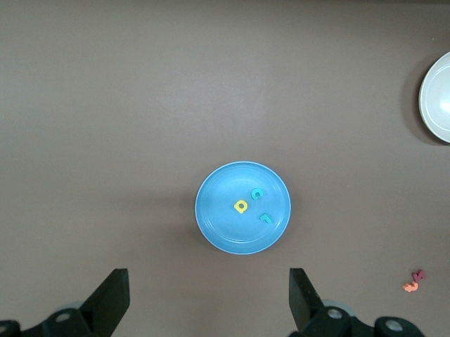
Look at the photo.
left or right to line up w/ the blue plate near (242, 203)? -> Right
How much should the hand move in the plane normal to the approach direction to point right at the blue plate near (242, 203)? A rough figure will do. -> Right 4 centimeters, down 4 centimeters
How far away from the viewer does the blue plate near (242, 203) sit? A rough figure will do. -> 58 centimeters
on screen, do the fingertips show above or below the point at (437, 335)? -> Above
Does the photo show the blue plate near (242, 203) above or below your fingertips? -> Above
